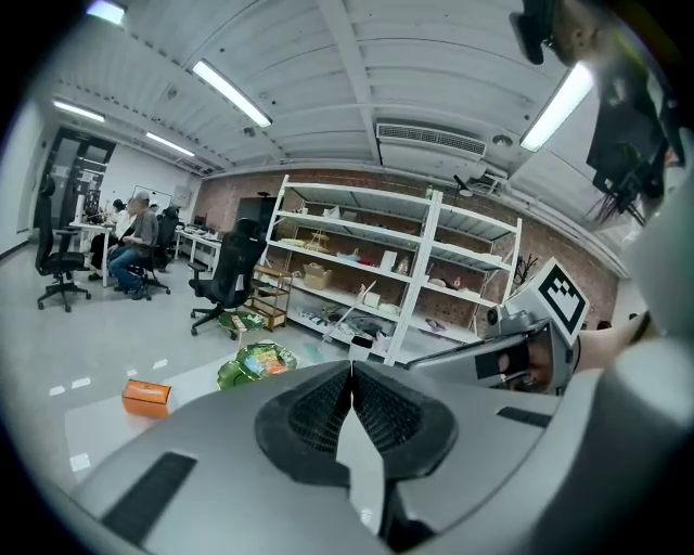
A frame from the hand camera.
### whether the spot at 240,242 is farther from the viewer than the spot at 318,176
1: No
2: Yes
1

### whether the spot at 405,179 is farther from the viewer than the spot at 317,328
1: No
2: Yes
2

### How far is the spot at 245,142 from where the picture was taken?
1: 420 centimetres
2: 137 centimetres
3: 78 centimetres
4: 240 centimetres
4

